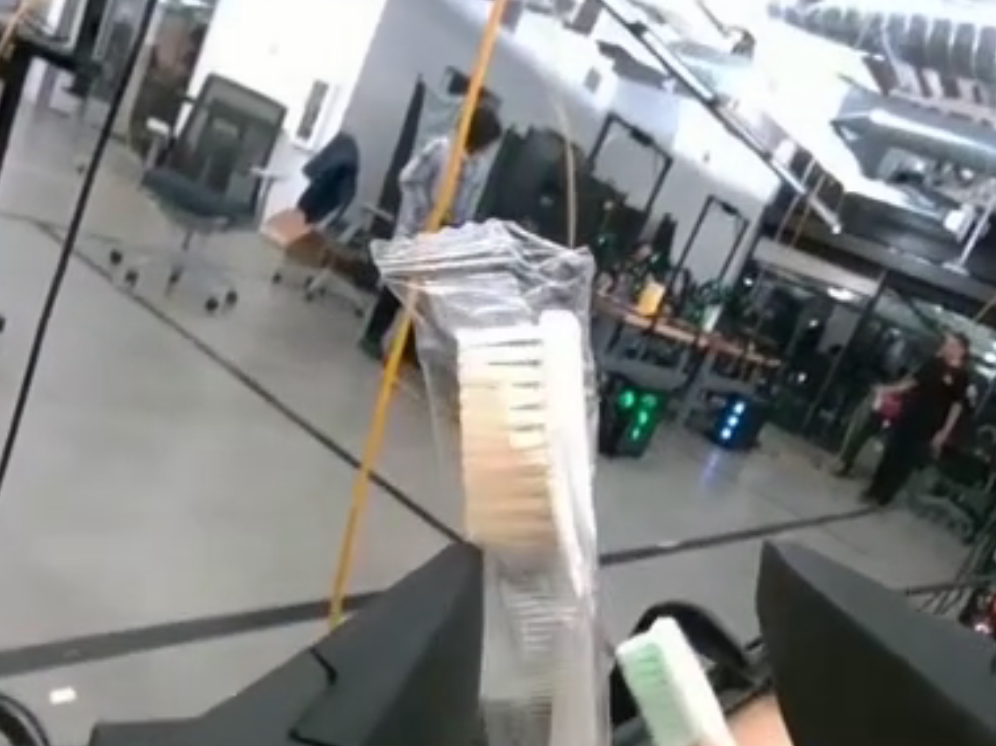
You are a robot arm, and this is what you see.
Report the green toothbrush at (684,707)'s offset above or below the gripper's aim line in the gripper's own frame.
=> down by 66 millimeters
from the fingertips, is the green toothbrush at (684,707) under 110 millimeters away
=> yes
